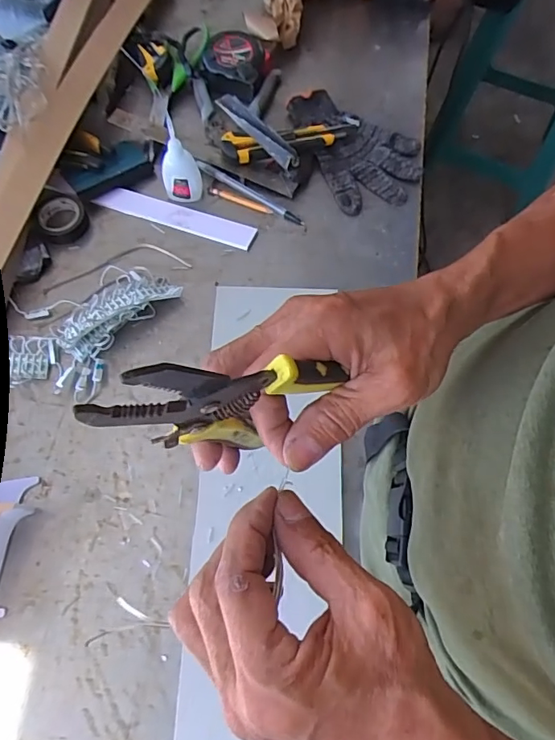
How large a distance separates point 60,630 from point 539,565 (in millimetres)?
401

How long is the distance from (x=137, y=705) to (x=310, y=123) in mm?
655

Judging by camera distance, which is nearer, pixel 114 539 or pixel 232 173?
pixel 114 539

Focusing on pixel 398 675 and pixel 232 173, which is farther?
pixel 232 173

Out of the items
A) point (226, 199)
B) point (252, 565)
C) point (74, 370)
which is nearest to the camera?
point (252, 565)

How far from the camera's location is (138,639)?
437mm

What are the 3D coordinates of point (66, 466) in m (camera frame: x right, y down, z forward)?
(-0.210, 0.095, 0.498)

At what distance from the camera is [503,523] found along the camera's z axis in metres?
0.240

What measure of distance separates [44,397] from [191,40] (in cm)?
54.1

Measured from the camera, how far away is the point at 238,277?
575 mm

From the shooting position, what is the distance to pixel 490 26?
116.5cm

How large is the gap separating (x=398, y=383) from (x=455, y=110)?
1.355m

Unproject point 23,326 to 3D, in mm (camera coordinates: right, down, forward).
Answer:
(-279, -48, 553)

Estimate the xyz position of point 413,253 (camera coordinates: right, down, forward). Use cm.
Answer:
(16.1, -13.7, 59.2)

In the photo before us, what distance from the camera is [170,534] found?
1.550 ft

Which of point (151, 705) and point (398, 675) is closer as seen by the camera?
point (398, 675)

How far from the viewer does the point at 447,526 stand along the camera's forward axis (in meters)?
0.278

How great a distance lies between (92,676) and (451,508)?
349 mm

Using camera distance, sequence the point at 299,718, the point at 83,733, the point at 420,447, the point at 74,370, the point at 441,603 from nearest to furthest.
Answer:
the point at 299,718 < the point at 441,603 < the point at 420,447 < the point at 83,733 < the point at 74,370

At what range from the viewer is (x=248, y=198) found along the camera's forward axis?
24.05 inches

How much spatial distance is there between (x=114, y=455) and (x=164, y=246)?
0.250 metres

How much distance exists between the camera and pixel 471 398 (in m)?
0.291

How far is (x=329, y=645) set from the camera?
0.199m
